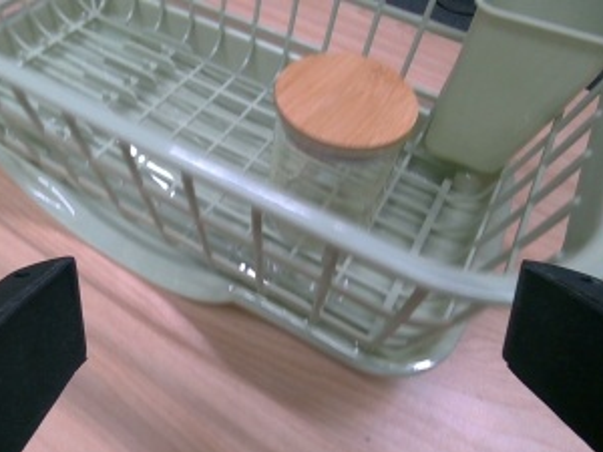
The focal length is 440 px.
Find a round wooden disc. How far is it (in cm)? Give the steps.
Pixel: (346, 101)
Edge pixels: (276, 103), (417, 103)
Apparent span = 417 - 276 = 141 px
Real span: about 6.7 cm
Distance = focal length * real span / apparent span = 440 * 6.7 / 141 = 20.9 cm
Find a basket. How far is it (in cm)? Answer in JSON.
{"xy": [107, 93], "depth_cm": 34.2}
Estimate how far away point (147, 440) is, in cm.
23.2
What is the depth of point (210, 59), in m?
0.37
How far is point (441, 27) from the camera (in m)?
0.27
